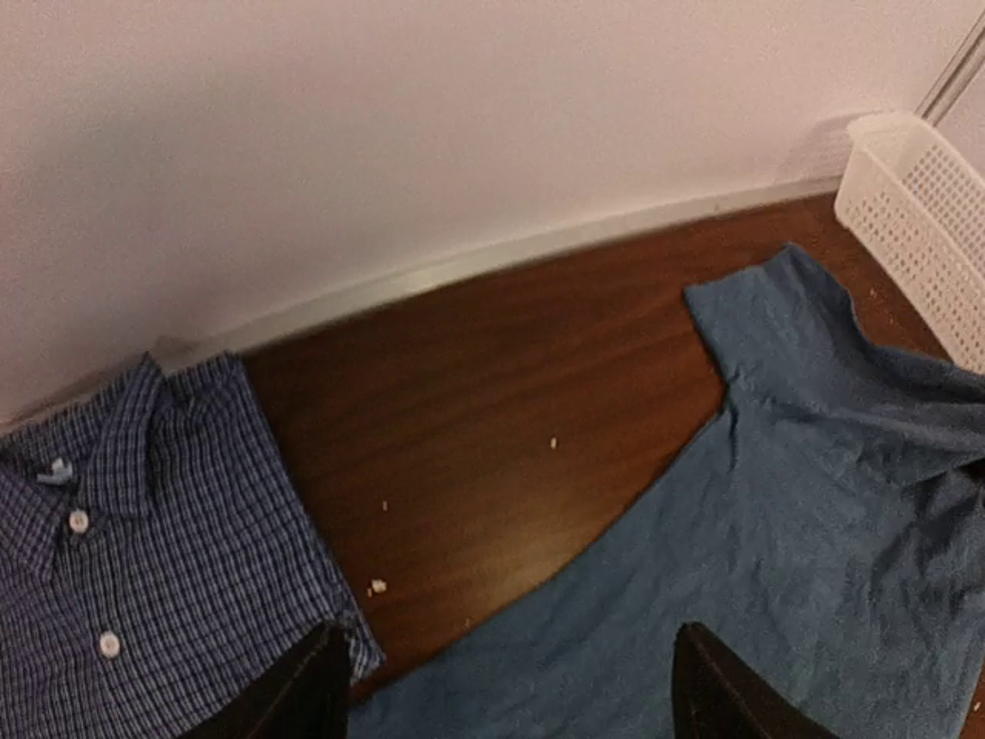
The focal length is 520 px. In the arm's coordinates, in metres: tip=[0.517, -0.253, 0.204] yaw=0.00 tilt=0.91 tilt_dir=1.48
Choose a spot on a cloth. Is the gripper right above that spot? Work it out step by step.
Cloth: pixel (811, 530)
Going straight down, the gripper lands at: (473, 641)
Gap right in the image ≈ 0.238 m
Gap up in the image ≈ 0.060 m
Image right, in the arm's axes = (cos(yaw), sin(yaw)) = (cos(0.00), sin(0.00)) = (1.000, 0.000)
Image up, in the arm's axes = (-sin(yaw), cos(yaw)) = (0.000, 1.000)
Move = gap right × image right + gap up × image up = 0.238 × (1.000, 0.000) + 0.060 × (0.000, 1.000) = (0.238, 0.060) m
New position = tip + move = (0.517, -0.253) + (0.238, 0.060) = (0.755, -0.193) m
Distance to move = √(0.238² + 0.060²) = 0.245 m
Lined up (within 0.02 m)? 0.245 ≥ 0.02, so no
